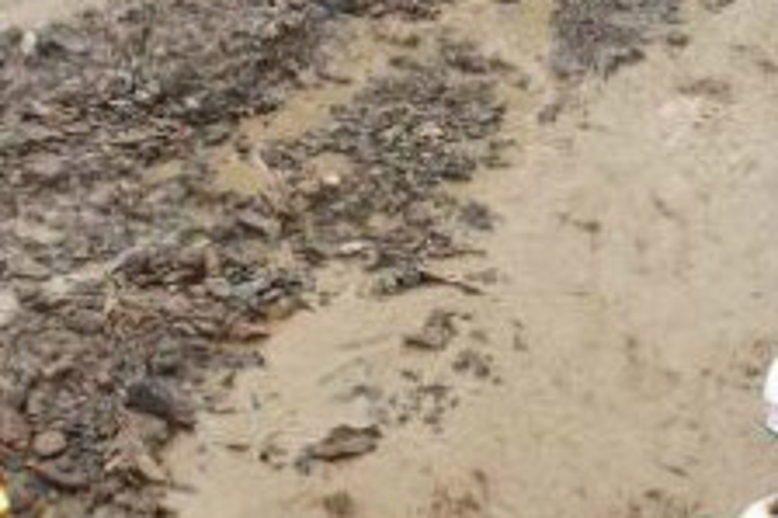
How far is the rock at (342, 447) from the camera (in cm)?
590.6
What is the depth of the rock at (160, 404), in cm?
590.2
